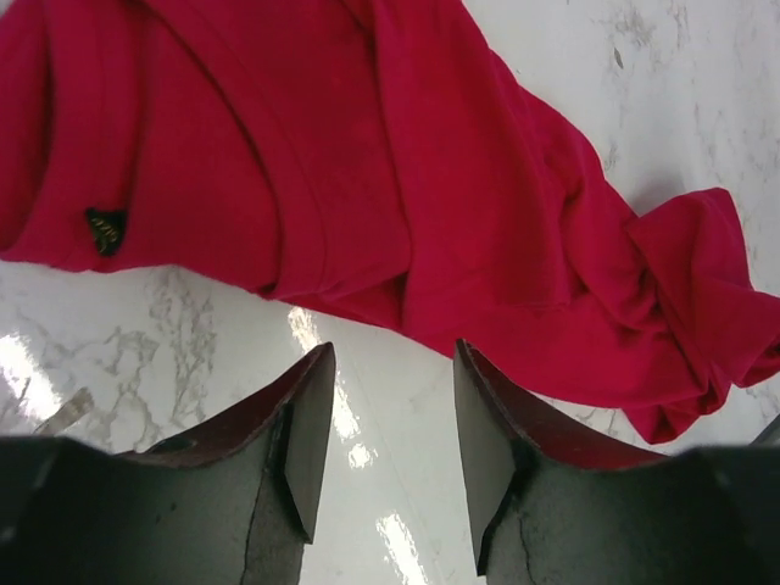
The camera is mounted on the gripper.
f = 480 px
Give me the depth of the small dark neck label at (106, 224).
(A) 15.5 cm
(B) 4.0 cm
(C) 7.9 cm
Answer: A
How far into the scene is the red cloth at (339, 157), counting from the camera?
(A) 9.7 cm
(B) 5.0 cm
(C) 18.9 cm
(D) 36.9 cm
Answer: C
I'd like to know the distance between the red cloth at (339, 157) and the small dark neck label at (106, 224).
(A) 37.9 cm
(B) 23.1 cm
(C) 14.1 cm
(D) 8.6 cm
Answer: D
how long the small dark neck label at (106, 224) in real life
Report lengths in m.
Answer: 0.014 m
